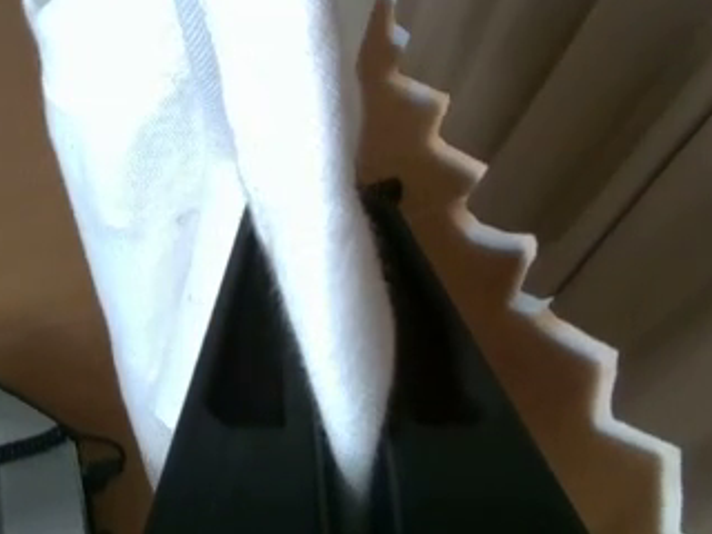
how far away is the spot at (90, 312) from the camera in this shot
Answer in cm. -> 116.9 centimeters.
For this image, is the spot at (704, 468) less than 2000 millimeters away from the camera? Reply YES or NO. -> YES
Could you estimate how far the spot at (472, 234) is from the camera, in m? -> That's 1.327 meters.
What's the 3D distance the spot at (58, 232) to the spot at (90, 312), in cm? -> They're about 16.8 centimeters apart.
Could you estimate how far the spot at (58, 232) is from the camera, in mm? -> Approximately 1219 millimeters.
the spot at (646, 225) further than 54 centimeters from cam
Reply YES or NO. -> YES
